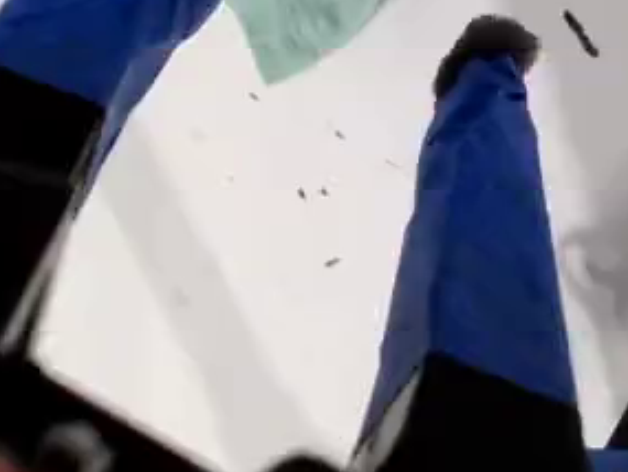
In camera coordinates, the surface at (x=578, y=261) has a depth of 31.3 cm.
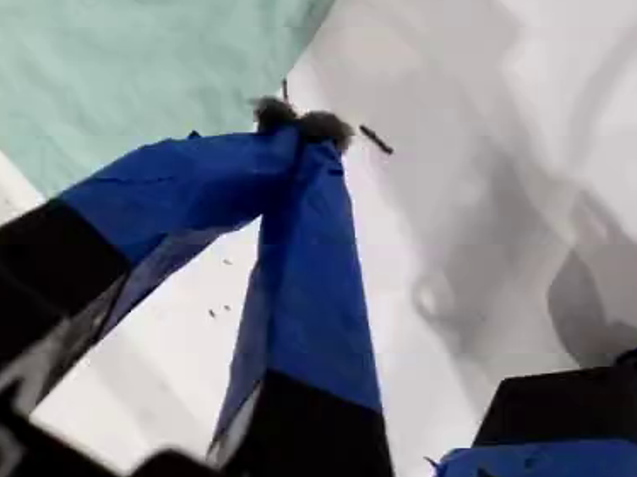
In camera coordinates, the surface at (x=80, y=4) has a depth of 33.6 cm.
